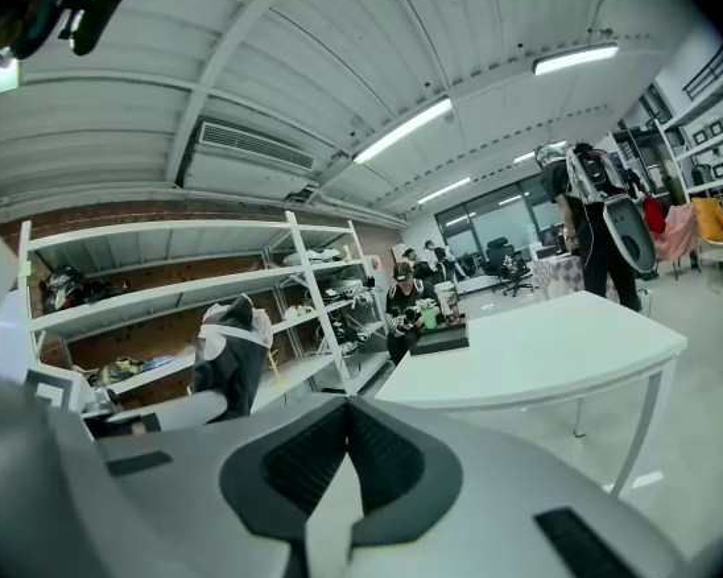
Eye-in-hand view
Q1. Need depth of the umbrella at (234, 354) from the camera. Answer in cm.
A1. around 16.5 cm

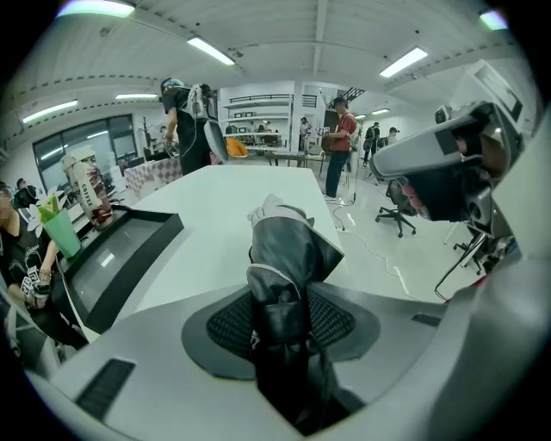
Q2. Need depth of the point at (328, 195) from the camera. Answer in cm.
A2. around 229.9 cm

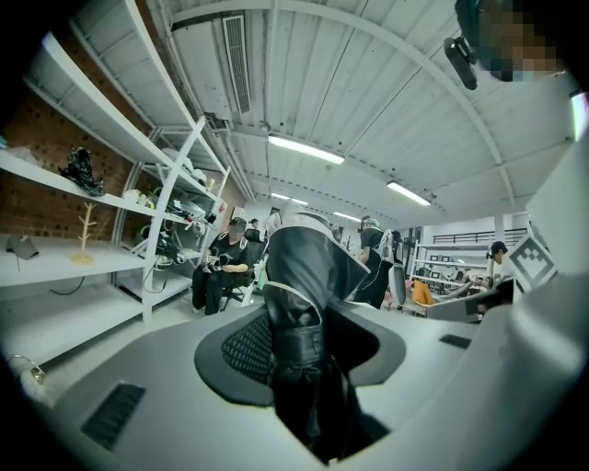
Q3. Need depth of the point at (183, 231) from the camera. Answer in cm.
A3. around 175.0 cm

